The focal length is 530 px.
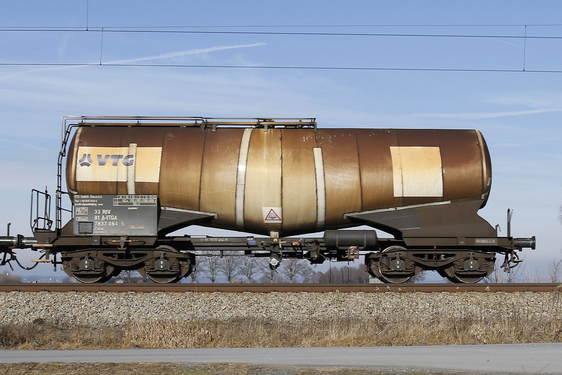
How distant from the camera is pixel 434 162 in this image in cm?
1518

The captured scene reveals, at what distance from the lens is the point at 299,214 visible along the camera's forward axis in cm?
1503

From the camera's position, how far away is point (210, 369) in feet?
24.5

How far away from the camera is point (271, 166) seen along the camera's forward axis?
14.9 m

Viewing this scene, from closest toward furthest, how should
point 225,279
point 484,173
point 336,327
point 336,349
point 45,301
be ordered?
1. point 336,349
2. point 336,327
3. point 45,301
4. point 484,173
5. point 225,279

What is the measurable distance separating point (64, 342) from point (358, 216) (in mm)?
8277

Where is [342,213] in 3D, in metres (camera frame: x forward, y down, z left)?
(15.08, 0.73, -1.75)

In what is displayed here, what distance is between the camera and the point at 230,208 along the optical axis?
15.0m

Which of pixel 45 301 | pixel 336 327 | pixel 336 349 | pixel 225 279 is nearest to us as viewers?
pixel 336 349

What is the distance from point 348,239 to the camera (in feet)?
48.4

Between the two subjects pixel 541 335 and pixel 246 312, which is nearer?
pixel 541 335

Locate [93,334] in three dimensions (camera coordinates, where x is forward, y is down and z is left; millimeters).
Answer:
(10781, 2996, 3822)

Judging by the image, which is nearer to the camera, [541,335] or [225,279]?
[541,335]

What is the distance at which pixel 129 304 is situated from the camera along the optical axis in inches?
496

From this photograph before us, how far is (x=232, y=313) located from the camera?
1233 centimetres

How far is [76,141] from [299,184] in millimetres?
6559

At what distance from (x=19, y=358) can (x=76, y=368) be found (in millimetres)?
1305

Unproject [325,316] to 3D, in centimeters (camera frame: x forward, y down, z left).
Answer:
(1212, 296, -102)

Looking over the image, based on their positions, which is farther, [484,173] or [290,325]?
[484,173]

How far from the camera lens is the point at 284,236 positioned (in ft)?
51.4

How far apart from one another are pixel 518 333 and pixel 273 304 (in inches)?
212

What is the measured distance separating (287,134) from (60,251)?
7.31m

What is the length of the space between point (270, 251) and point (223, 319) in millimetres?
3393
